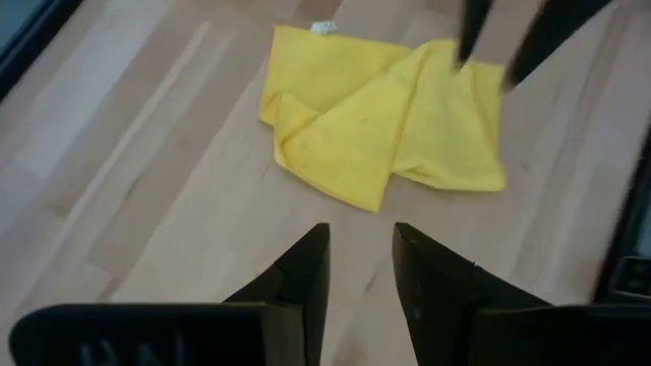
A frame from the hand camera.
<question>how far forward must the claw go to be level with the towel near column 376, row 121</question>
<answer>About 0.295 meters</answer>
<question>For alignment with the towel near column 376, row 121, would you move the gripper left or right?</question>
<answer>Right</answer>
